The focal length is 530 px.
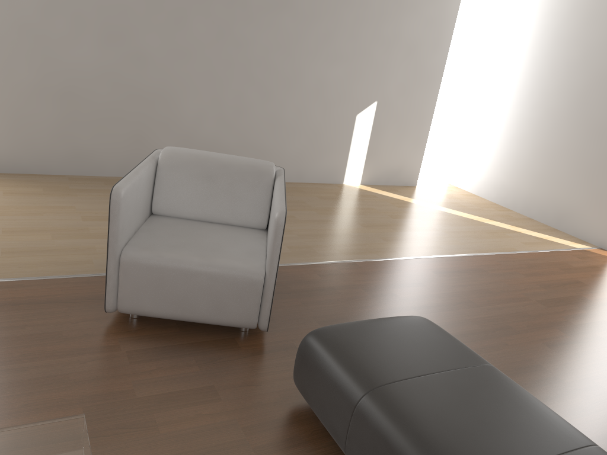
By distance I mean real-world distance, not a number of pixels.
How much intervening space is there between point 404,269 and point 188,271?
1.83 meters

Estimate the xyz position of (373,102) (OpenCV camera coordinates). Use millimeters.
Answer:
(754, -1340, 5646)

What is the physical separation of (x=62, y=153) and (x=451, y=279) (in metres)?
3.29

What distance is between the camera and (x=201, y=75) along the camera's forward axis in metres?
4.70

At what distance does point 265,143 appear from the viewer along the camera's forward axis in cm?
523

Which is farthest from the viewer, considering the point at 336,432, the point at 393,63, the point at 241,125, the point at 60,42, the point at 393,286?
the point at 393,63

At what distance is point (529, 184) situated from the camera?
19.0 feet

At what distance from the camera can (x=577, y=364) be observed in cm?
281

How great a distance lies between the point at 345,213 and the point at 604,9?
126 inches

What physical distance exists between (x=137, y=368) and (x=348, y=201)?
332 cm

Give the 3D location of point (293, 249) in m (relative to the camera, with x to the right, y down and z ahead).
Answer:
(-0.07, 0.15, 3.72)

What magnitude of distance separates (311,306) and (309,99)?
291 centimetres

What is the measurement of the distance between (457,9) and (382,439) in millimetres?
5302

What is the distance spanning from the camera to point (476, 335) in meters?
2.93

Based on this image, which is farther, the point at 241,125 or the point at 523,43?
the point at 523,43

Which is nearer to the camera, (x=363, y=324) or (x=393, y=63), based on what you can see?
(x=363, y=324)

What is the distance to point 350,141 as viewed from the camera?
18.6 ft

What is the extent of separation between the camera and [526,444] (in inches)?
61.4

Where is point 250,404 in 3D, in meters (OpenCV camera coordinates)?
(-0.21, 0.69, 2.06)

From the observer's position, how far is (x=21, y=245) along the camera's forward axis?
3059 mm

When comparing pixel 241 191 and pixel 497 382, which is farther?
pixel 241 191

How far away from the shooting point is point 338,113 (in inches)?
216

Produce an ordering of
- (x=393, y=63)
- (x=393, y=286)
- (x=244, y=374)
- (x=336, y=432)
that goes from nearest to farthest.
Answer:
1. (x=336, y=432)
2. (x=244, y=374)
3. (x=393, y=286)
4. (x=393, y=63)
